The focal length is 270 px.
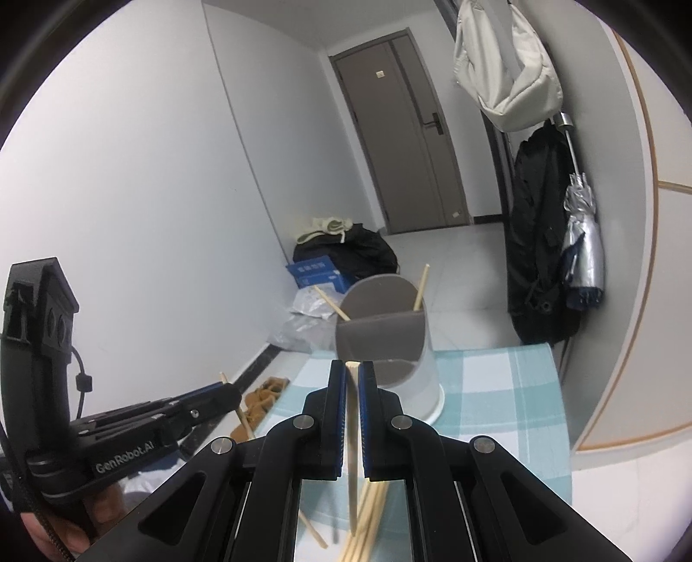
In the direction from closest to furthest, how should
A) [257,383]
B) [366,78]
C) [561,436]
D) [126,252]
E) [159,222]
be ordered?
[561,436] → [126,252] → [159,222] → [257,383] → [366,78]

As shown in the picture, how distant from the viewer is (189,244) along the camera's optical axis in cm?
93.6

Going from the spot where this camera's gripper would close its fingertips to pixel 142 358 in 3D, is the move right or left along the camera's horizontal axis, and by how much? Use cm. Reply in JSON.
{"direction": "left", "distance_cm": 77.2}

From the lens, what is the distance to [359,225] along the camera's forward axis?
4.685 feet

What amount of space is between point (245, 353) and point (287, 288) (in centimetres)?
45.1

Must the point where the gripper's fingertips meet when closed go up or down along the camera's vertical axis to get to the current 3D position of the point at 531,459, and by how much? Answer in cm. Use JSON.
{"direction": "down", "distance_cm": 13.8}

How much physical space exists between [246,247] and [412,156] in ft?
5.77

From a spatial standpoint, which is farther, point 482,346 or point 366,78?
point 366,78

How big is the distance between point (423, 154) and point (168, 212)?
2.08m

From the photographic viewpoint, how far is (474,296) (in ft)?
4.12

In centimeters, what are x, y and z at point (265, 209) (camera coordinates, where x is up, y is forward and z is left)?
(48.6, 131.8, 47.3)

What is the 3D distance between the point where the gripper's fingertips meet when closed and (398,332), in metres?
0.17

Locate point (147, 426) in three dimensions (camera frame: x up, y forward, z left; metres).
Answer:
(-0.055, 0.080, 0.089)

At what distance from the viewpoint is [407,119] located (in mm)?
1951

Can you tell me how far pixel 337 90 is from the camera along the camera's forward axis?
194.9 cm

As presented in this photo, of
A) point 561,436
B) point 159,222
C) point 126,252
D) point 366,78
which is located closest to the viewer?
point 561,436

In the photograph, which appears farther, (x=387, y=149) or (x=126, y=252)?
(x=387, y=149)

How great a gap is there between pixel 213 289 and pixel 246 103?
109.5 centimetres

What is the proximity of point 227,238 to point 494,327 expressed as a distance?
1236 millimetres

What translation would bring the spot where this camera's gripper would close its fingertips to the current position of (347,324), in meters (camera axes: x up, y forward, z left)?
(0.008, 0.182, 0.008)

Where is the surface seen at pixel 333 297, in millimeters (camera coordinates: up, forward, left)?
(10, 1350, 102)

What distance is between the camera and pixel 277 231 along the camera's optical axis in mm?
1401

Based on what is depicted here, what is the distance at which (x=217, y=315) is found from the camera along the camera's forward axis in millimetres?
1051

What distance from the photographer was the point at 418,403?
27.6 centimetres

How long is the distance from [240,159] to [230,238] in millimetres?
440

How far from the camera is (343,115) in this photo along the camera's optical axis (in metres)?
2.09

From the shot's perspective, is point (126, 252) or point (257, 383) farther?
point (257, 383)
